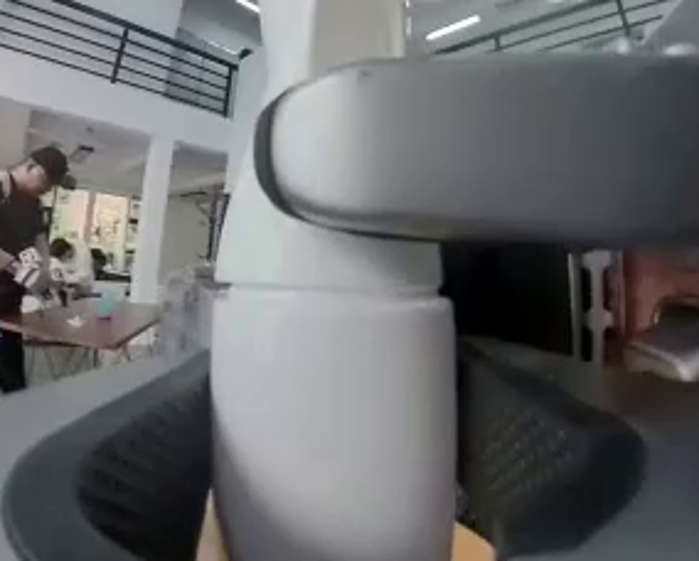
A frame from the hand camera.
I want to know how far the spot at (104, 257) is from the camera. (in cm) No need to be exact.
934 cm
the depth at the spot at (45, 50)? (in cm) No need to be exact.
347 cm
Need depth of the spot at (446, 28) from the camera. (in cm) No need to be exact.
787 cm
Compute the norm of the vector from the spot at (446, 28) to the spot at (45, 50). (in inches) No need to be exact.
350 in
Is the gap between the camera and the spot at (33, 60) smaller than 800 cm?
yes
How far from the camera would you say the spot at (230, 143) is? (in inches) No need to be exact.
226 in
